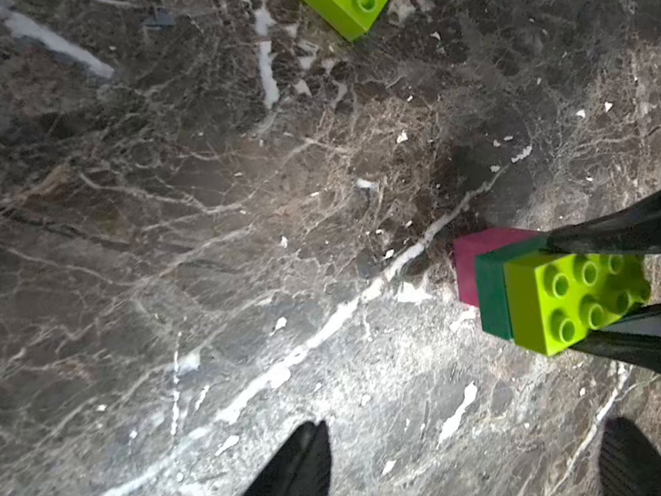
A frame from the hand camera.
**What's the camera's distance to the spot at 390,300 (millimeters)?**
233

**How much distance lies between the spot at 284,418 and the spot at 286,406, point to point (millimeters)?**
5

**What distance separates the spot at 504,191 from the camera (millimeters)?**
252

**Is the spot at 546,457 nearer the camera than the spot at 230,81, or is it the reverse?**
spot at 230,81

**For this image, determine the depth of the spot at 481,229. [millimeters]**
248

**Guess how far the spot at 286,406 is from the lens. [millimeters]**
221

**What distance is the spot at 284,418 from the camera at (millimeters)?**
221

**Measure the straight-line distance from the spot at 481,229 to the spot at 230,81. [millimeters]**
139

